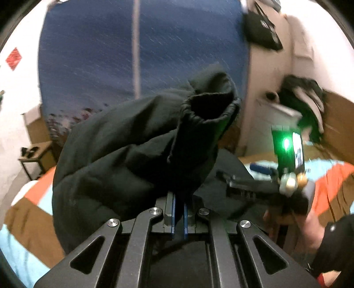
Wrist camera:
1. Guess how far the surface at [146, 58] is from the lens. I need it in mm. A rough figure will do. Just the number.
626
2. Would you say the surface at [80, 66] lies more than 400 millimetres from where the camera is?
Yes
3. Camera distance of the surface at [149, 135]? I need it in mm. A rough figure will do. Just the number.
125
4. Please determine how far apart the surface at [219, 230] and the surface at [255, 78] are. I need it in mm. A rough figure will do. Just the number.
1230
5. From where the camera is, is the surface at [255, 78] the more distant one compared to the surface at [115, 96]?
Yes
